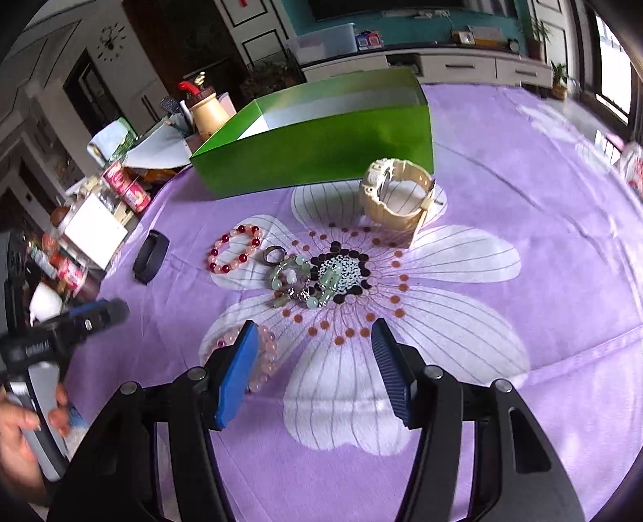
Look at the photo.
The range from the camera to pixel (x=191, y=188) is 38 centimeters.
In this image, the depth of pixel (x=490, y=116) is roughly 27 centimeters.
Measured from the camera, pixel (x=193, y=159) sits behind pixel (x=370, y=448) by 16 centimeters.
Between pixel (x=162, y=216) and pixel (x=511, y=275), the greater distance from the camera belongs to pixel (x=162, y=216).
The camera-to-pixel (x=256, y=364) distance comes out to 16 centimeters.
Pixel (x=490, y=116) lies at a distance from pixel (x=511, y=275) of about 29 centimeters.
